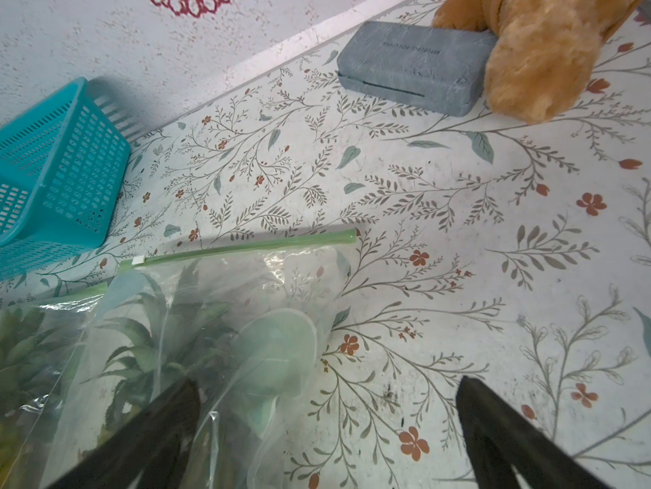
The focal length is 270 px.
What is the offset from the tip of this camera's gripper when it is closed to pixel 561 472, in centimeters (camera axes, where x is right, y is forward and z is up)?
(4.9, -3.7, 0.3)

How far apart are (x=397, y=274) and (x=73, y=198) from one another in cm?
44.8

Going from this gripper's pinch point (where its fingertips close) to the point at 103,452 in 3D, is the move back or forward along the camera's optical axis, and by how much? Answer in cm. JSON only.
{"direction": "back", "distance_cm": 3.1}

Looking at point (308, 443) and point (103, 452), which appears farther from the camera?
point (308, 443)

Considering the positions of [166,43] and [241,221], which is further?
[166,43]

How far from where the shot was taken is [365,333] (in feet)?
0.758

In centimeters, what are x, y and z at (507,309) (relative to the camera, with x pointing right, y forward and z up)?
(13.3, 19.8, -4.4)

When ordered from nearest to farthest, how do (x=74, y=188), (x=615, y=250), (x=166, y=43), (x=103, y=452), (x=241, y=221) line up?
(x=103, y=452) < (x=615, y=250) < (x=241, y=221) < (x=74, y=188) < (x=166, y=43)

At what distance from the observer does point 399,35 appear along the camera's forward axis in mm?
292

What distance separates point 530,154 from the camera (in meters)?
0.229

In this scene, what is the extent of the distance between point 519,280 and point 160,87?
0.587 meters

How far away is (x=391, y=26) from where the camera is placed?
30.2 cm

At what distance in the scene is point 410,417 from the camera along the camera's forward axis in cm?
19.9

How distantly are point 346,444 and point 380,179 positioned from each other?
218 millimetres

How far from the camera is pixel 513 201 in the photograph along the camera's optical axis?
0.221m

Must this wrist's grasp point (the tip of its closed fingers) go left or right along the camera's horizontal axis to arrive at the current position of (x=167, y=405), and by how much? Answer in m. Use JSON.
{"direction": "left", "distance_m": 0.048}

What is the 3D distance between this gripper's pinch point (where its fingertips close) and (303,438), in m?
0.159

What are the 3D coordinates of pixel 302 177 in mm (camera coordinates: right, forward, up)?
(-27, 321, 74)

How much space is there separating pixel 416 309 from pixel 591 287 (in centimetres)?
11.6

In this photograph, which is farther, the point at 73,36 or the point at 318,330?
the point at 73,36

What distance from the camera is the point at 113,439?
68 millimetres

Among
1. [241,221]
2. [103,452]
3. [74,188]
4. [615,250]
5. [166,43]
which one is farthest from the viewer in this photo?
[166,43]

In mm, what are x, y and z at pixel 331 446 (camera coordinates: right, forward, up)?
(5, 212, -144)

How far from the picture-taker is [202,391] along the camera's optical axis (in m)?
0.209

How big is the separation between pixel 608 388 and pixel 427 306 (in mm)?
111

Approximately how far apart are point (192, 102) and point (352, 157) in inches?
14.74

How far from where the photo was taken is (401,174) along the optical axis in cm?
27.0
